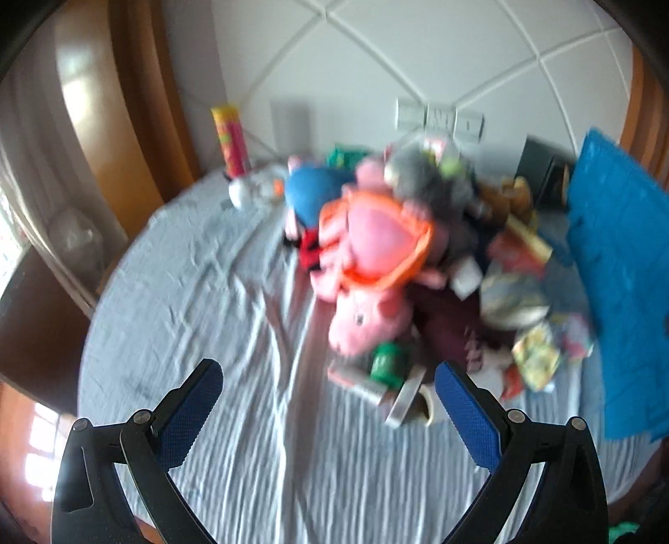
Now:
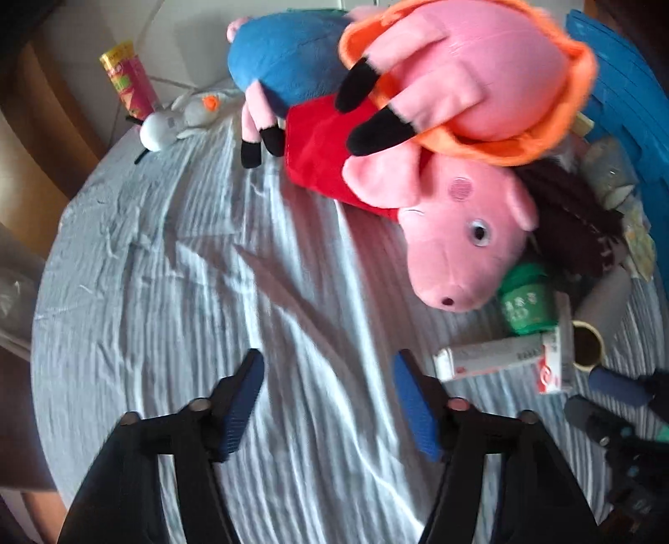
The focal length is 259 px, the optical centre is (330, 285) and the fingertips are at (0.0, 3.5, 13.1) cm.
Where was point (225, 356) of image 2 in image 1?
[239, 338]
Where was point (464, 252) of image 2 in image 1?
[349, 326]
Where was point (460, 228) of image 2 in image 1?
[351, 314]
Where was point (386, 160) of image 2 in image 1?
[325, 276]
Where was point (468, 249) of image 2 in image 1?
[351, 325]
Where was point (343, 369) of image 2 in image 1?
[284, 360]
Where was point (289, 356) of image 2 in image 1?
[265, 346]
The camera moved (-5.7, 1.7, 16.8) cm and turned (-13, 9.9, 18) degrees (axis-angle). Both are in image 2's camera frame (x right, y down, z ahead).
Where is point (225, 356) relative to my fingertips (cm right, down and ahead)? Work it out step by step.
In image 1: (239, 338)
Lens distortion: too large to triangulate
Depth ≈ 15.7 cm
Right of the camera ≈ -7.0 cm
Down from the camera ≈ 4.7 cm
From the fingertips = (right, down, depth) - fingertips = (-7.0, 4.7, 15.7) - (0.0, 3.5, 13.1) = (-7.0, 1.2, 2.6) cm
Is that point where the fingertips would close? no
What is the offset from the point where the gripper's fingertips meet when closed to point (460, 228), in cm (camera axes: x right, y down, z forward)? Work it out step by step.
In image 1: (351, 314)
Lens distortion: too large to triangulate
Depth ≈ 12.9 cm
Right of the camera ≈ 7.3 cm
Down from the camera ≈ -3.2 cm
From the fingertips = (right, down, depth) - fingertips = (7.3, -3.2, 12.9) - (0.0, 3.5, 13.1) = (7.3, -6.7, -0.2) cm
Is that point where the fingertips would close? no
